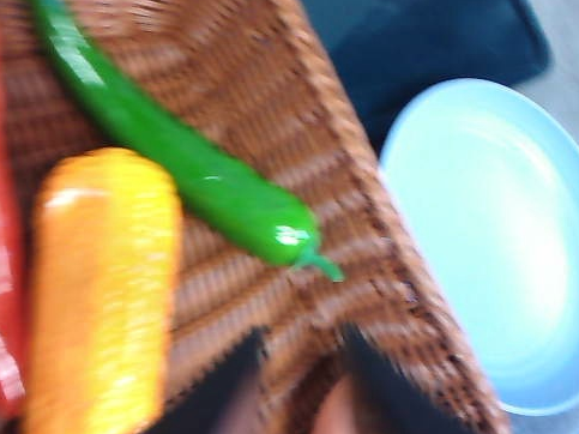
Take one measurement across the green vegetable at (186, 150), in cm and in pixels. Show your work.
Physical size ~ 14.7 cm
Endpoints: (29, 2), (307, 264)
Size in pixels = sqrt((307 - 29)**2 + (264 - 2)**2) = 382 px
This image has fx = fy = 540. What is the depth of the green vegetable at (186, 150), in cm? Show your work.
Depth = focal length * physical size / size in pixels = 540 * 14.7 / 382 = 20.8 cm
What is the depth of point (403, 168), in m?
0.332
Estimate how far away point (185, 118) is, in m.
0.263
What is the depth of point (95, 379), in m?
0.174
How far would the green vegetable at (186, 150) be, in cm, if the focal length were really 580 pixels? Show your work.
Depth = focal length * physical size / size in pixels = 580 * 14.7 / 382 = 22.3 cm
